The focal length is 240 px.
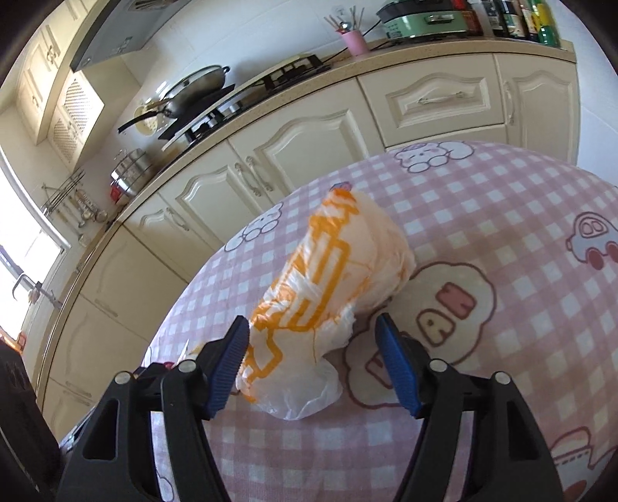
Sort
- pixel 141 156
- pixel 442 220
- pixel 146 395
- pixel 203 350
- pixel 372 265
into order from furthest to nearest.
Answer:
1. pixel 141 156
2. pixel 442 220
3. pixel 372 265
4. pixel 203 350
5. pixel 146 395

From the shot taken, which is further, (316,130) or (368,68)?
(316,130)

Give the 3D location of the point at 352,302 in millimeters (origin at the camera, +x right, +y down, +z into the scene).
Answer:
(19, 21, 109)

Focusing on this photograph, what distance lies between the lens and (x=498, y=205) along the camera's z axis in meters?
0.129

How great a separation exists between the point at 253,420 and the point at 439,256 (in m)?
0.153

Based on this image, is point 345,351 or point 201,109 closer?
point 345,351

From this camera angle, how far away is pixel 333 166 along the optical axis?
26.32 inches

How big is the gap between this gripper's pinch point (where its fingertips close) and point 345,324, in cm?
2.7

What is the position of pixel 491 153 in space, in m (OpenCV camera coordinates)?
(0.166, -0.097, 0.157)

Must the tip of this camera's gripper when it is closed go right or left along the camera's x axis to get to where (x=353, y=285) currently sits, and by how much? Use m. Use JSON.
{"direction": "right", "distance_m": 0.018}

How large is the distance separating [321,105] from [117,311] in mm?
1192

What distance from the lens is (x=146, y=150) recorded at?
119.3 cm

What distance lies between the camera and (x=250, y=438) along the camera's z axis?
4.37 inches

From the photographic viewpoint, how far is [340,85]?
478mm

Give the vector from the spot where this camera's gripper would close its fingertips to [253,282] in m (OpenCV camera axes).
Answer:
(-0.050, -0.017, 0.069)

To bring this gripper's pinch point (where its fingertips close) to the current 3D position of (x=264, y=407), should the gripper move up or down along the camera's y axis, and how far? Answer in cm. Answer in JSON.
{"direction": "down", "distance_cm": 4.0}

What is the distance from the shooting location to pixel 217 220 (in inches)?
35.04

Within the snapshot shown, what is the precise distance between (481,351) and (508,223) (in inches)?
3.51

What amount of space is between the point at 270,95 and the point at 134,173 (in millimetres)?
1057

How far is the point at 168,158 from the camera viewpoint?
1.250 m

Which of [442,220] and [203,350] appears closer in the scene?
[203,350]

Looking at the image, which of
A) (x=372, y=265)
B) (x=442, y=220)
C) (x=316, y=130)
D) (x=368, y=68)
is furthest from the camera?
(x=316, y=130)

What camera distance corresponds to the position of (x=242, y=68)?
845mm

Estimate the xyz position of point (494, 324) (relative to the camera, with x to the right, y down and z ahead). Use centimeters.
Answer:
(9.4, 3.4, 9.2)

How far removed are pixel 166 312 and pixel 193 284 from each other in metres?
1.131

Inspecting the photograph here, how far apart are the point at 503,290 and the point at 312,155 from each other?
642 millimetres

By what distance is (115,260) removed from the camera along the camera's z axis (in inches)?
34.72
